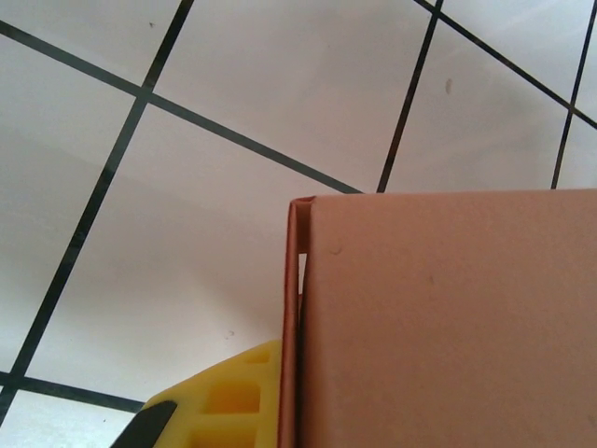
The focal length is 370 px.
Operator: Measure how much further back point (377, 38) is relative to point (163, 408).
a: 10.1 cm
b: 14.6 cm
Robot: a
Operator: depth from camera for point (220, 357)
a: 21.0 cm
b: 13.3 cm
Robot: b
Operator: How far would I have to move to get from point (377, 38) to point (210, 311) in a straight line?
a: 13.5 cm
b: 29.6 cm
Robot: a
